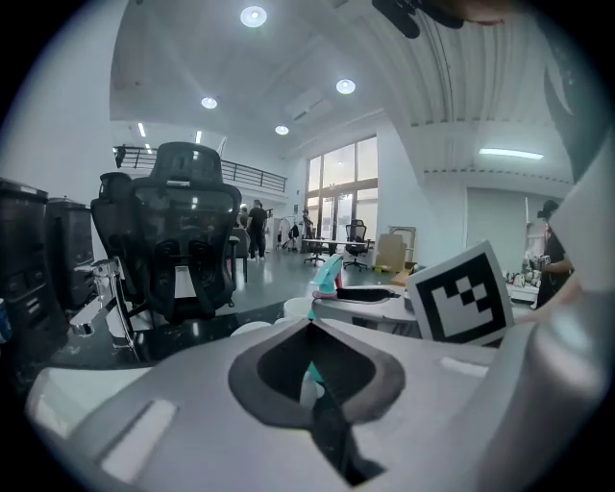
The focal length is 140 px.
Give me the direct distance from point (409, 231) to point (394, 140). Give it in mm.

~2609 mm

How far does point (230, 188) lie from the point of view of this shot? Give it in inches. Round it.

~22 in

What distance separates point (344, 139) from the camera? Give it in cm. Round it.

~438 cm

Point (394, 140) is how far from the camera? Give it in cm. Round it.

~321 cm

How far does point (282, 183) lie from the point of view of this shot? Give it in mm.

~6280 mm

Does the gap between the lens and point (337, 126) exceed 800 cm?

no

